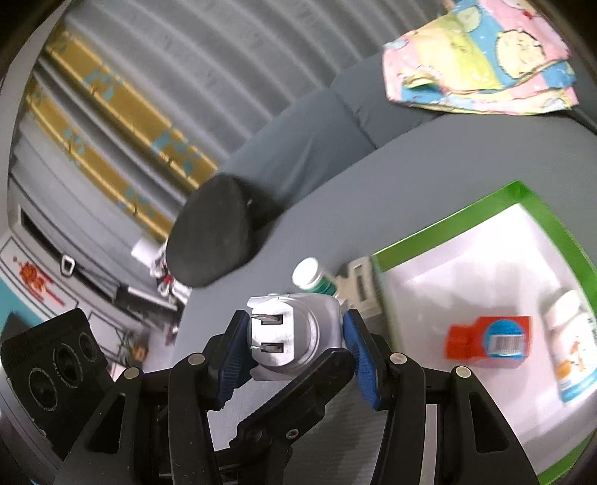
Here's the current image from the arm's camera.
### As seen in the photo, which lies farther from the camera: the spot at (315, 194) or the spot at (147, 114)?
Of the spot at (315, 194) and the spot at (147, 114), the one sitting further away is the spot at (147, 114).

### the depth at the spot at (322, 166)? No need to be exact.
Measured from the camera, the spot at (322, 166) is 60 centimetres away.

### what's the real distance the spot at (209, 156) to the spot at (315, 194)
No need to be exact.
Going straight from the spot at (209, 156) to the spot at (315, 194) covers 74 centimetres.

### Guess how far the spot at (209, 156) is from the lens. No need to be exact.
From the look of it, the spot at (209, 156) is 102 centimetres from the camera.

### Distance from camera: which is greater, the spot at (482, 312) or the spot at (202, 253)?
Comparing how far the spot at (482, 312) and the spot at (202, 253) are from the camera, the farther is the spot at (202, 253).

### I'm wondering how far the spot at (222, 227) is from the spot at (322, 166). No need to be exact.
The distance from the spot at (322, 166) to the spot at (222, 227) is 32 centimetres.

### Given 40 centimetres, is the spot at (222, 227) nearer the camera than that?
No.

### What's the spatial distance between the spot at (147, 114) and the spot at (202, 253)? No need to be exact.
The distance from the spot at (147, 114) to the spot at (202, 253) is 87 centimetres.

